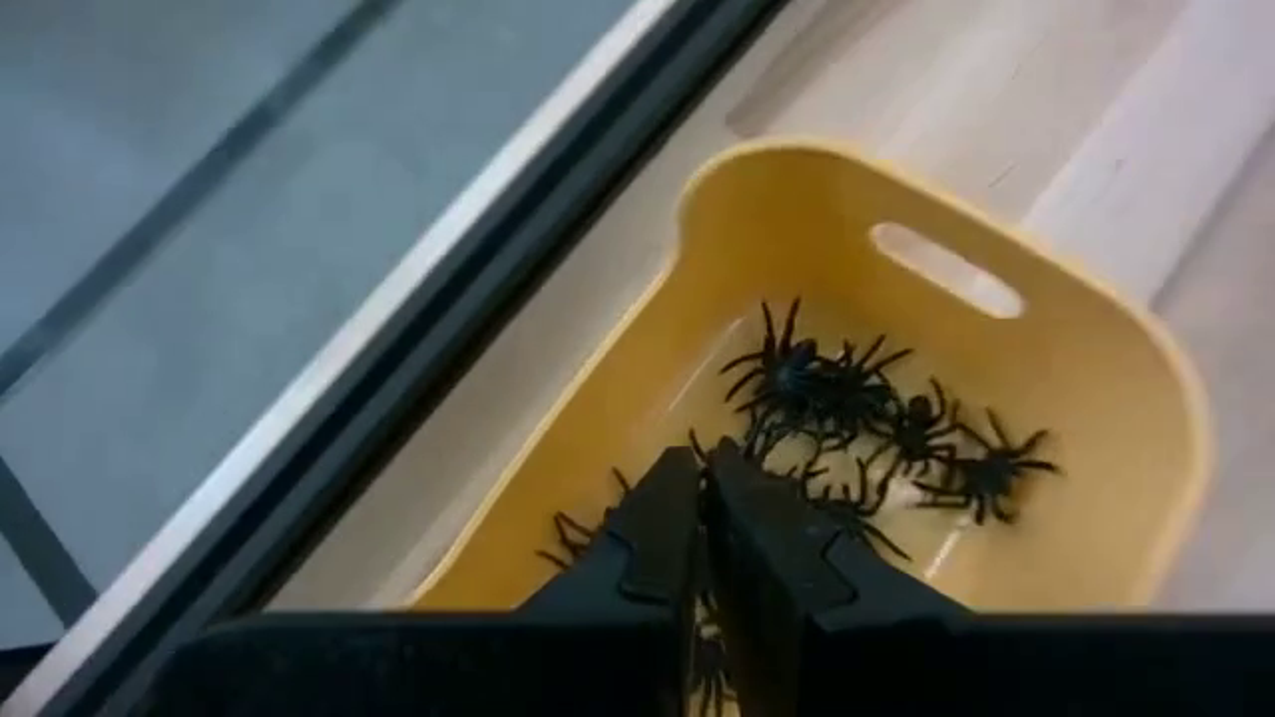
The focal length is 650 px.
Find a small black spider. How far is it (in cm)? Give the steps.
Location: (919, 421)
Opposite edges: (890, 405), (929, 472)
Size in pixels = √((929 − 890)² + (472 − 405)²) = 78 px
True size ≈ 1.9 cm
Depth = focal length × true size ÷ size in pixels = 650 × 1.9 ÷ 78 = 15.8 cm
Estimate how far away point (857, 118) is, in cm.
19.0
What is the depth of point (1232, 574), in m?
0.15
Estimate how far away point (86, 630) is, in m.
0.18
